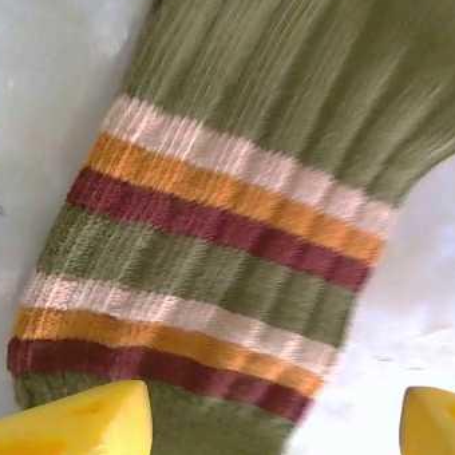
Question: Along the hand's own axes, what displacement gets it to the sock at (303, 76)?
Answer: 0.6 cm right, then 4.6 cm up, then 6.4 cm forward.

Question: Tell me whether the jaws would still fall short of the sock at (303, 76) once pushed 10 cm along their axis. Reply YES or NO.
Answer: NO.

